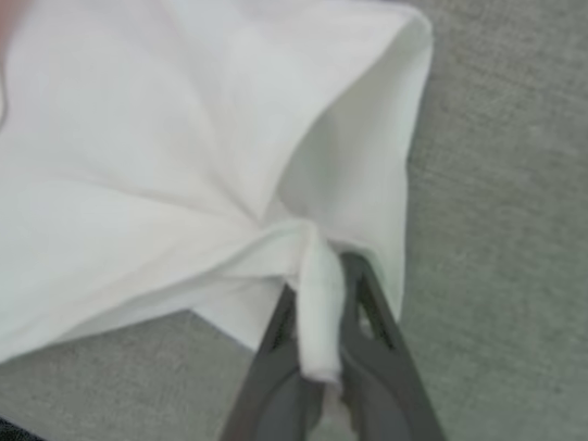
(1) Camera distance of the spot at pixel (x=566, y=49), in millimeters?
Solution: 122 mm
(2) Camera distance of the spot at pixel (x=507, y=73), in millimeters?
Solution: 125 mm
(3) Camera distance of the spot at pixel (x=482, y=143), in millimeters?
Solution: 126 mm
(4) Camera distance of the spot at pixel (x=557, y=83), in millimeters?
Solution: 122 mm
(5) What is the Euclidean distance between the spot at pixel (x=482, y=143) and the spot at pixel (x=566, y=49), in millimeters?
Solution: 29 mm
